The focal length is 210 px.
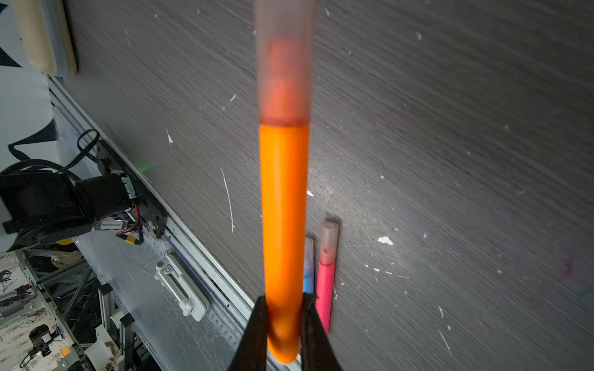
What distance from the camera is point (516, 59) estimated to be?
0.107m

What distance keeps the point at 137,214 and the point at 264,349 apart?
1.260 feet

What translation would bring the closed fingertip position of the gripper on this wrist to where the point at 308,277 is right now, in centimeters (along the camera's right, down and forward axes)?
(2.5, 3.3, 11.2)

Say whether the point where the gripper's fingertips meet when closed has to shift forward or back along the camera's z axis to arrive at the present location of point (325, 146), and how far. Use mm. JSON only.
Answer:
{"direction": "forward", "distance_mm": 78}

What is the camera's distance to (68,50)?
13.29 inches

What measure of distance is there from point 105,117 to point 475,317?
53.3 cm

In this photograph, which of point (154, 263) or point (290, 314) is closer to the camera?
point (290, 314)

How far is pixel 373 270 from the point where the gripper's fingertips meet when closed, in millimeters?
118

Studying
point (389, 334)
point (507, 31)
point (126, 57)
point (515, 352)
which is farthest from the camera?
point (126, 57)

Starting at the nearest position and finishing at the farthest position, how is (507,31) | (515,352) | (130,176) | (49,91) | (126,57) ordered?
(507,31) → (515,352) → (126,57) → (130,176) → (49,91)

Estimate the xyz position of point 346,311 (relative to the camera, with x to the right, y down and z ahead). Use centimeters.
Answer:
(6.2, 11.7, 20.8)

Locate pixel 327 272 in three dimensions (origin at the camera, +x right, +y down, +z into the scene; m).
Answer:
(0.039, 0.073, 0.191)

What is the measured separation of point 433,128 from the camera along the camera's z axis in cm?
13.2

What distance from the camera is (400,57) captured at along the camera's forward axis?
5.12 inches

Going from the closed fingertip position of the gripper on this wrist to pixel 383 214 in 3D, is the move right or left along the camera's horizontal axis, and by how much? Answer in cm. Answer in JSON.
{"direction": "right", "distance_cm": 7.9}

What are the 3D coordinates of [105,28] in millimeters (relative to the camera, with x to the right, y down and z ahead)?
(-245, -205, 284)

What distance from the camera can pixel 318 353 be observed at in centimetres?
6.2

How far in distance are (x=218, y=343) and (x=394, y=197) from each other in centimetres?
38.3

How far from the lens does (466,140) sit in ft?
0.412

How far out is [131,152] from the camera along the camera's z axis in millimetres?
345

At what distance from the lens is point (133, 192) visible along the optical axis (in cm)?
34.9

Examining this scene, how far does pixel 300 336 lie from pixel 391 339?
175mm

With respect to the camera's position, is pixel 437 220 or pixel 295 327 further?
pixel 437 220

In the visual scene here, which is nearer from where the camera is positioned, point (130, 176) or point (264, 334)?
point (264, 334)

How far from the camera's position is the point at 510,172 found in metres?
0.120

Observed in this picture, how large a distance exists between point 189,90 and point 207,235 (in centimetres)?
17.8
